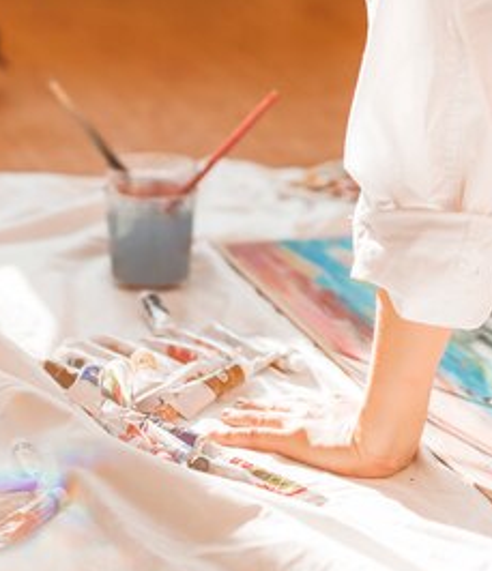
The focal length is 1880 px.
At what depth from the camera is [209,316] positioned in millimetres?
1796

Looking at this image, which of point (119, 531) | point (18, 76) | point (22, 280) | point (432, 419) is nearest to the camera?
point (119, 531)

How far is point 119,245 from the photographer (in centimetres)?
183

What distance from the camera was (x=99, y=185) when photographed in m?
2.14

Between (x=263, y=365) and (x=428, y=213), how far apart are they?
0.39 metres

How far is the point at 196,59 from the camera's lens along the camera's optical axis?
2.94m

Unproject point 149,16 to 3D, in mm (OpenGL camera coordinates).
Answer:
(-163, 456, -3227)

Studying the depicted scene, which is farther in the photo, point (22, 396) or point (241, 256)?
point (241, 256)

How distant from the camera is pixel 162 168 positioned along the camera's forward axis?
1895 millimetres

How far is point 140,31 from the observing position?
3119mm

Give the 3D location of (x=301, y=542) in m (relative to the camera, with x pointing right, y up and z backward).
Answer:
(0.04, -0.17, -1.27)

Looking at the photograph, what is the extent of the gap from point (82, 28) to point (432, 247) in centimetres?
190

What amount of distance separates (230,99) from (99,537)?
1.48 metres

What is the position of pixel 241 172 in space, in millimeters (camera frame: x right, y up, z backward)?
(-5, 135, -2264)

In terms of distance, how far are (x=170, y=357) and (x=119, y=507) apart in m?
0.35

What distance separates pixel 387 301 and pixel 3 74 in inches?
61.7

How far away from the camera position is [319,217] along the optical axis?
82.3 inches

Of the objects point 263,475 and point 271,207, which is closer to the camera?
point 263,475

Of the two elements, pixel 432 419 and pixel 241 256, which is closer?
pixel 432 419

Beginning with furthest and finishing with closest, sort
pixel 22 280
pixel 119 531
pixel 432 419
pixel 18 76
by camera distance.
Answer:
pixel 18 76
pixel 22 280
pixel 432 419
pixel 119 531

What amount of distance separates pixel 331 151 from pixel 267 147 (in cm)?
8

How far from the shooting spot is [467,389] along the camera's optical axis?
1624 mm

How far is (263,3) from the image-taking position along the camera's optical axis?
3.35 metres
